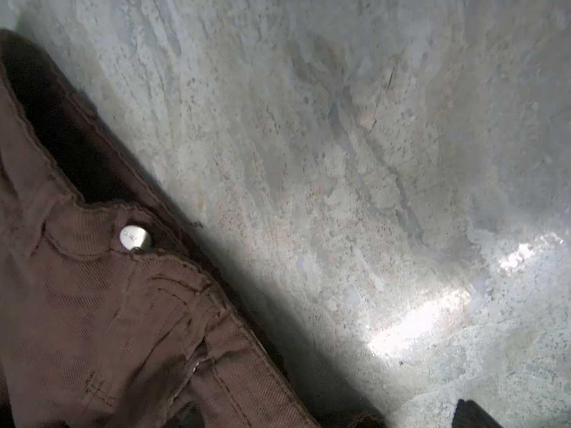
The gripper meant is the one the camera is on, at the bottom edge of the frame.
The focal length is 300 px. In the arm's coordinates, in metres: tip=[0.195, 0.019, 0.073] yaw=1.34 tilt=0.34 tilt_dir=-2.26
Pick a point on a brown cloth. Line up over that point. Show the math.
Brown cloth: pixel (83, 334)
Where the gripper would land: (363, 308)
Offset right in the picture ≈ -0.178 m
Offset up in the picture ≈ -0.032 m
Picture right, in the arm's axes = (cos(yaw), sin(yaw)) = (cos(1.34), sin(1.34)) = (0.229, 0.973)
Picture up, in the arm's axes = (-sin(yaw), cos(yaw)) = (-0.973, 0.229)
Move = offset right × picture right + offset up × picture up = -0.178 × (0.229, 0.973) + (-0.032) × (-0.973, 0.229) = (-0.010, -0.181) m
Target = tip + move = (0.195, 0.019) + (-0.010, -0.181) = (0.185, -0.162) m
Length of the move = √((-0.010)² + (-0.181)²) = 0.181 m
Lined up already (within 0.02 m)? 0.181 ≥ 0.02, so no
